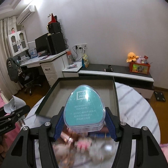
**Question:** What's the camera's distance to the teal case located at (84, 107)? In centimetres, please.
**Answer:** Roughly 9.1 cm from the viewpoint.

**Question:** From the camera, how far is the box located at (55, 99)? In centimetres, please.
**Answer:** Around 35.8 cm.

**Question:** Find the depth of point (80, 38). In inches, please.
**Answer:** Roughly 50.1 in.

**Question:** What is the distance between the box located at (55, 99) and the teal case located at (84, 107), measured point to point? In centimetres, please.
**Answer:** The distance is about 30.4 cm.

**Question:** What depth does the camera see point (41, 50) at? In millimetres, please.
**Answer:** Roughly 1513 mm from the viewpoint.

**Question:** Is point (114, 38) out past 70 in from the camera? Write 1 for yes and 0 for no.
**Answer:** 0

